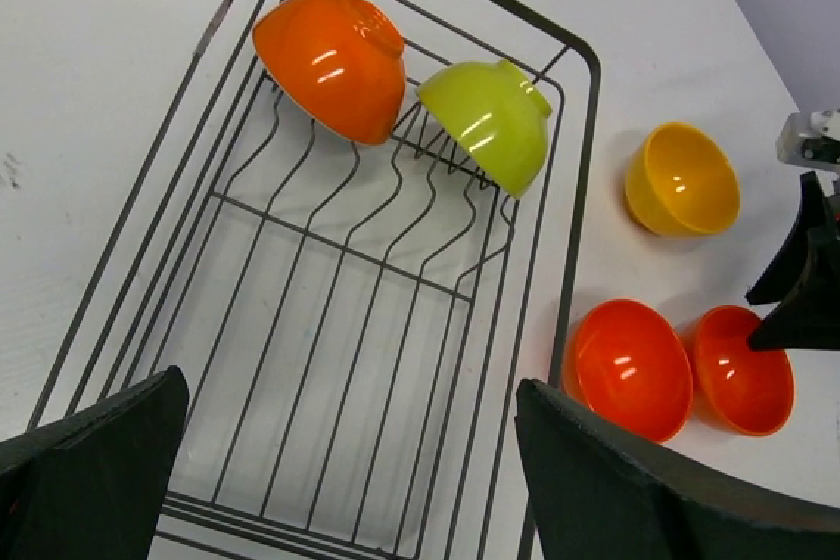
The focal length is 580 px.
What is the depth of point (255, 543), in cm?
35.9
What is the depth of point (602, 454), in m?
0.095
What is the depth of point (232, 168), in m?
0.419
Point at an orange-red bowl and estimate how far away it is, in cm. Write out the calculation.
Pixel: (333, 64)
Edges: (283, 2), (397, 115)
Span in the image = sqrt((397 - 283)**2 + (115 - 2)**2) = 161 px
Real span ~ 10.1 cm
Depth = focal length * real span / span in the image = 580 * 10.1 / 161 = 36.4 cm
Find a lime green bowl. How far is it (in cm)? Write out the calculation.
Pixel: (488, 117)
Edges: (451, 65), (541, 165)
Span in the image = sqrt((541 - 451)**2 + (165 - 65)**2) = 135 px
Real span ~ 9.2 cm
Depth = focal length * real span / span in the image = 580 * 9.2 / 135 = 39.5 cm
